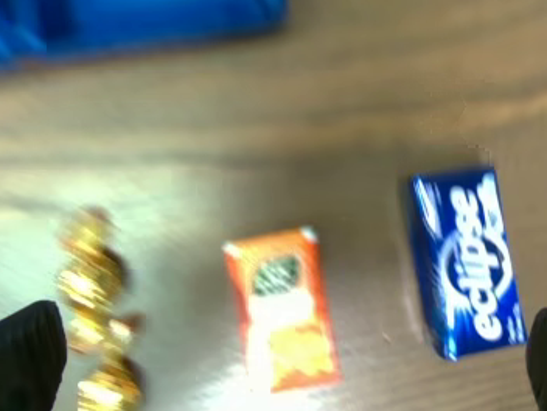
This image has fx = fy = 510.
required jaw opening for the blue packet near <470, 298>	4 centimeters.
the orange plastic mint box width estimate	4 centimeters.
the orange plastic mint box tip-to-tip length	6 centimeters.
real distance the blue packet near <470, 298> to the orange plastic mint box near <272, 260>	8 centimeters.
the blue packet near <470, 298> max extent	8 centimeters.
